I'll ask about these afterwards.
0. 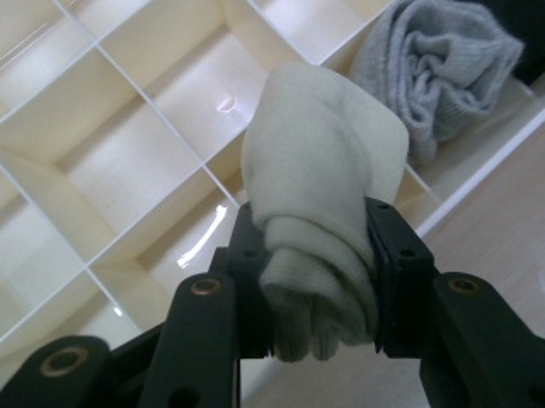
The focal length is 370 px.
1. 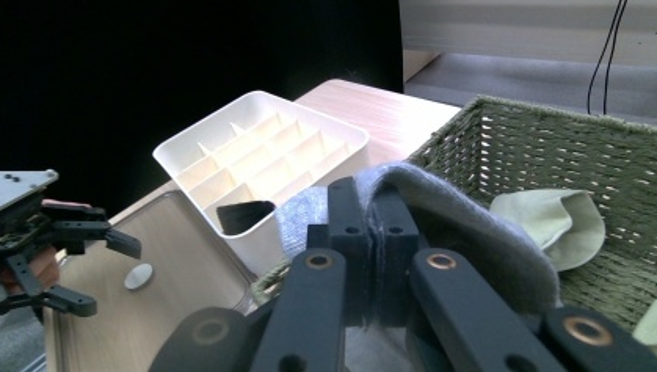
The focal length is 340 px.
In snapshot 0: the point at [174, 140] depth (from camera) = 0.186 metres
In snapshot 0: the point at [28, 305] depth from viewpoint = 0.179 metres
